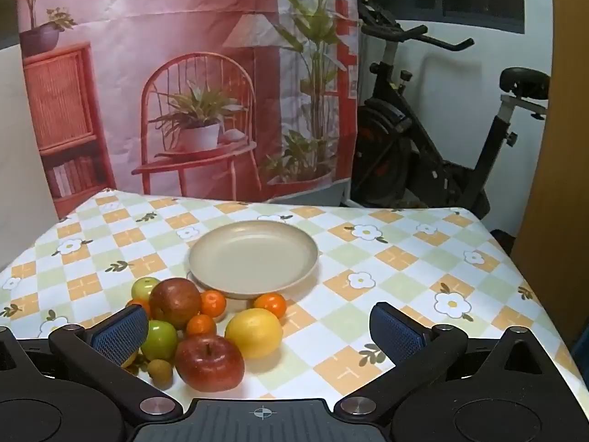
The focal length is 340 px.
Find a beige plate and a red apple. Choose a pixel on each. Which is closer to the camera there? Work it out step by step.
Beige plate: pixel (242, 260), depth: about 54.1 cm
Red apple: pixel (209, 363), depth: about 30.9 cm
Depths: 30.9 < 54.1
Closer to the camera: red apple
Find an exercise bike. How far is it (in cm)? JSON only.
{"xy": [400, 169], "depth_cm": 141.8}
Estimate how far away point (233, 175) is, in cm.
126.5
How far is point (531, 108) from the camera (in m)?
0.821
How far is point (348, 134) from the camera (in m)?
1.454
